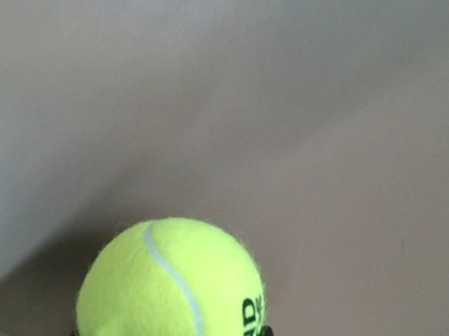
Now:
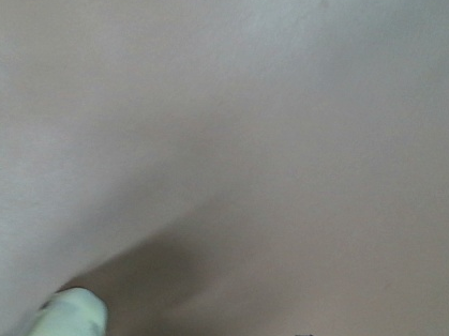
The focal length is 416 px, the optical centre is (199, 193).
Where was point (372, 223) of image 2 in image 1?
[379, 165]
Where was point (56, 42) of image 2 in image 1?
out of view
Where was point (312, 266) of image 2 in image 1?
[303, 241]
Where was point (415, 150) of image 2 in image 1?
[433, 47]
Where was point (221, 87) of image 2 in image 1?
out of view
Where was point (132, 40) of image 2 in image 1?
out of view
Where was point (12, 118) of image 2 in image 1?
out of view
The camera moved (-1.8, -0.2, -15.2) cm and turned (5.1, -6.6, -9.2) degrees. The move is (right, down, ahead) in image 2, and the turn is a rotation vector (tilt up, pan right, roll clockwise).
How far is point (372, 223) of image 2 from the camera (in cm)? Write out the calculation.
In image 1: (379, 165)
Lens distortion: small
With the camera's turn undone = (379, 165) rotated by (-5.1, 6.6, 9.2) degrees = (439, 236)
Shift in x = 439 − 372 = 67 px
Pixels from centre = 439 − 199 = 240 px
Depth = (focal length × move right − pixels from centre × move ahead) / shift = (416 × (-1.8) − 240 × (-15.2)) / 67 = (-748.8 − (-3648)) / 67 = 2899.2 / 67 = 43.3 cm
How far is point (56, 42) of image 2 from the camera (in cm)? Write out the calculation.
In image 1: out of view, so can't triangulate
Depth by eye ≈ 38.7 cm
